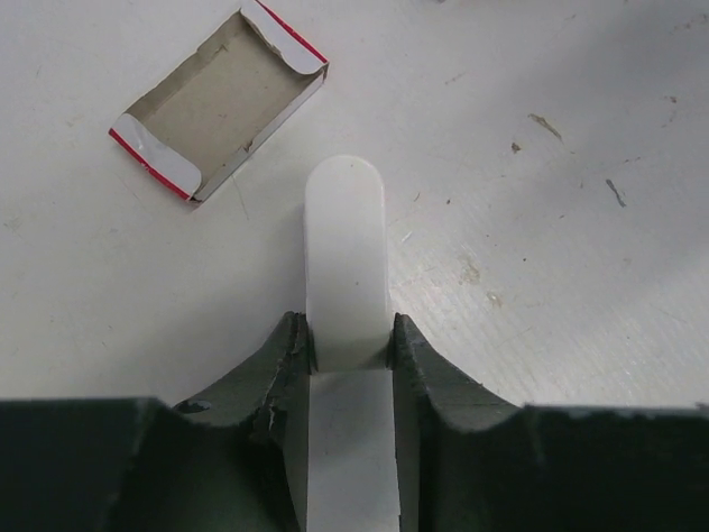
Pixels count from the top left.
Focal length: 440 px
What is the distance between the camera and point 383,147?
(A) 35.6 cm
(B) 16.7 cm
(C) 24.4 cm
B
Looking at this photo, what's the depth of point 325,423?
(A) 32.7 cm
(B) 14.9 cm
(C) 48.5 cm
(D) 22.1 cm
B
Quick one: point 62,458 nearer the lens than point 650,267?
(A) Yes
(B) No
A
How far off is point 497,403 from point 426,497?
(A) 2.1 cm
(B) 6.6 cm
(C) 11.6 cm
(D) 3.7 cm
A
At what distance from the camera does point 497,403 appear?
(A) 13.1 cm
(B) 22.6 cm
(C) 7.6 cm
C
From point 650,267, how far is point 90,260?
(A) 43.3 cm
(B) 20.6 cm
B
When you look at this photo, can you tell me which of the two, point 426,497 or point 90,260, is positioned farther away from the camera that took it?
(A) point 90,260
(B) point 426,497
A
